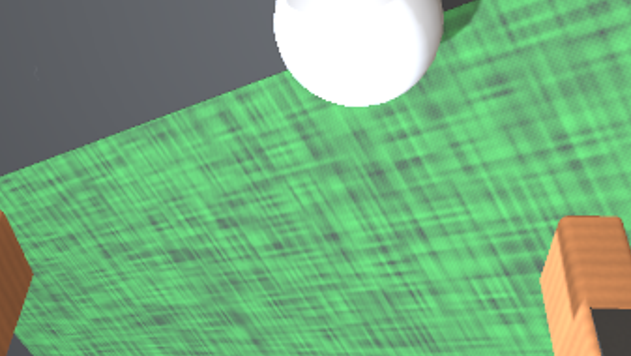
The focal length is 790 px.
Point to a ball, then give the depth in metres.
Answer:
(358,19), 0.167 metres

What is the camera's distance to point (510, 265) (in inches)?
9.30

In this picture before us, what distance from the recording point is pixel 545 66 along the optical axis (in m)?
0.19

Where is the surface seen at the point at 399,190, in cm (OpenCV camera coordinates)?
(2.6, 0.4, 24.1)

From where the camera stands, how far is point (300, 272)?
0.29 m

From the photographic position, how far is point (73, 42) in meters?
0.28

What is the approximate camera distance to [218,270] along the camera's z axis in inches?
12.51

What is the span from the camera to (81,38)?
27.5 centimetres

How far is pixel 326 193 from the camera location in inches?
10.18

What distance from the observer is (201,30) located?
24.4cm
